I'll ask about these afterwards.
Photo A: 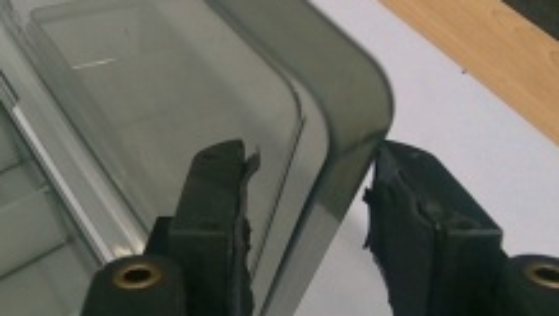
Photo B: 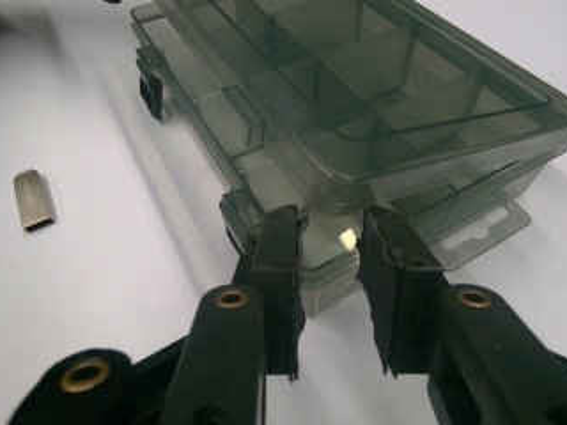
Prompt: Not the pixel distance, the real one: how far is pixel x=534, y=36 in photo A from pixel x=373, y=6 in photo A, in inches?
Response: Roughly 4.6 inches in a straight line.

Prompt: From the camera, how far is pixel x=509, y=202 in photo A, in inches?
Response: Somewhere near 10.5 inches.

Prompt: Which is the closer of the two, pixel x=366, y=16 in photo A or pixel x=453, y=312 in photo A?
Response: The nearer one is pixel x=453, y=312 in photo A.

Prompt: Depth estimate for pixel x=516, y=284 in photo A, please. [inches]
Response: I'd estimate 2.7 inches.

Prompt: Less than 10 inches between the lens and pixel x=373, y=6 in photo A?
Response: no

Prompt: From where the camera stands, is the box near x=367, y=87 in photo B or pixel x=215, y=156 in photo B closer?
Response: Pixel x=215, y=156 in photo B, it seems.

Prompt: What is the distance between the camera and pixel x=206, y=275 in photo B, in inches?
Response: The camera is 6.4 inches from pixel x=206, y=275 in photo B.

